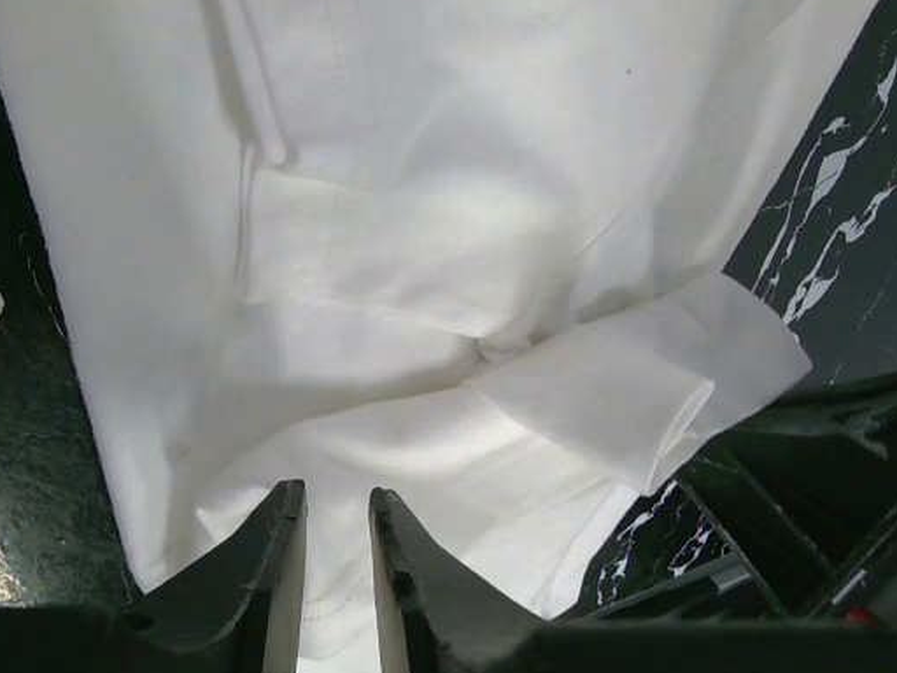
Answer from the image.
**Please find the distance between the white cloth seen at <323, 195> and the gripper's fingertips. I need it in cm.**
The gap is 6.5 centimetres.

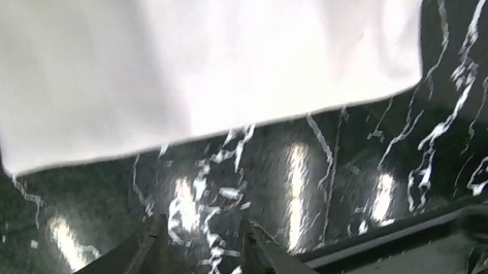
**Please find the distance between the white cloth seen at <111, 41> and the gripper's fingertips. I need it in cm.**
The gap is 8.4 centimetres.

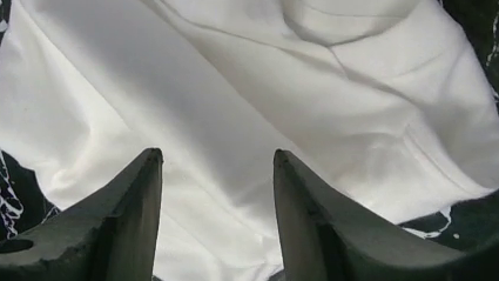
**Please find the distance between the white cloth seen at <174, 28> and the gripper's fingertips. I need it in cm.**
The gap is 9.2 centimetres.

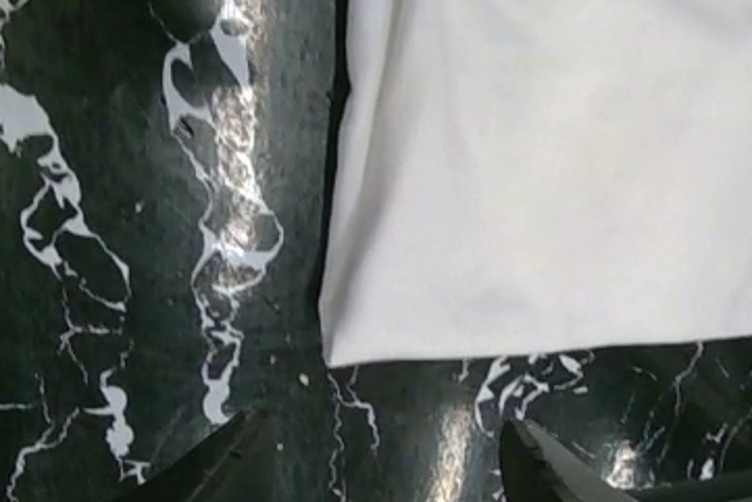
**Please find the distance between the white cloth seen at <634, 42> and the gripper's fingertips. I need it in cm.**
The gap is 15.5 centimetres.

